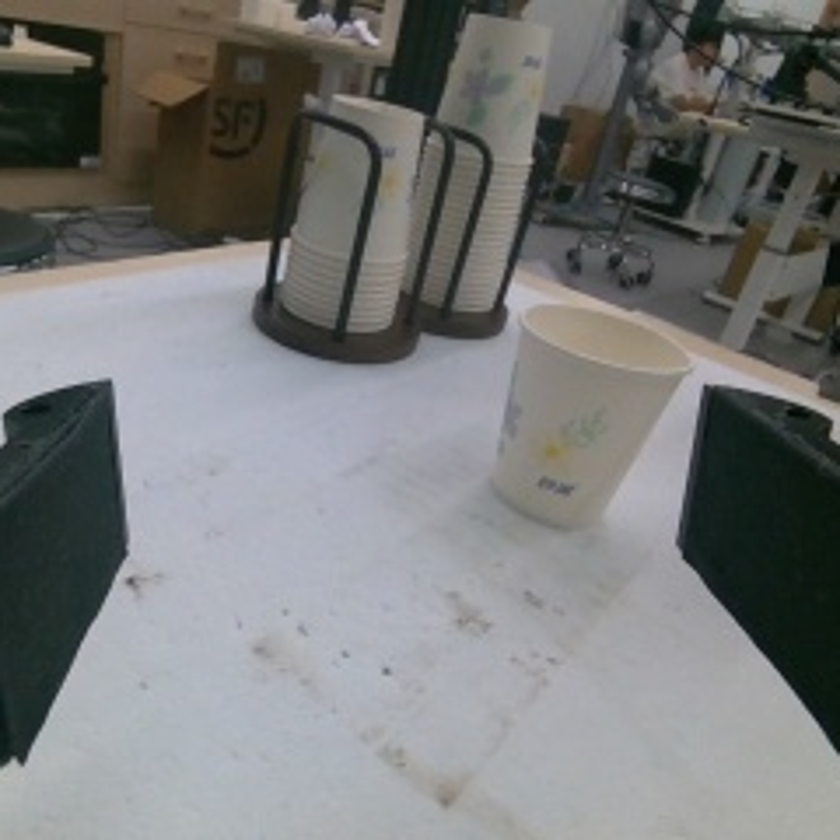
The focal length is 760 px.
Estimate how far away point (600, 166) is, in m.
3.854
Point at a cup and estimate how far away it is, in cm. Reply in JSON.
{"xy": [600, 369], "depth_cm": 28.7}
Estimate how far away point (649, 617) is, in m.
0.289
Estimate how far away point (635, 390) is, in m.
0.290
